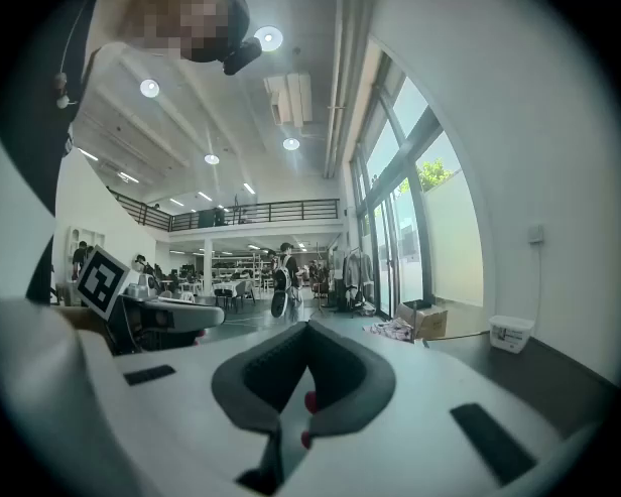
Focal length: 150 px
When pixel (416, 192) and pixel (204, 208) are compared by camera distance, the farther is pixel (204, 208).
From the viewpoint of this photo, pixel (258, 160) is 4.87 m away.
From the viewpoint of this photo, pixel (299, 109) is 3.04 m away.
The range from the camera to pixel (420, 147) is 1.42 m.
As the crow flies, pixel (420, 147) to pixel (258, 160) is 5.09 m.
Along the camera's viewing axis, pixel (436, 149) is 1.25 m out.
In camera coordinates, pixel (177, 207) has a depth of 5.14 m.
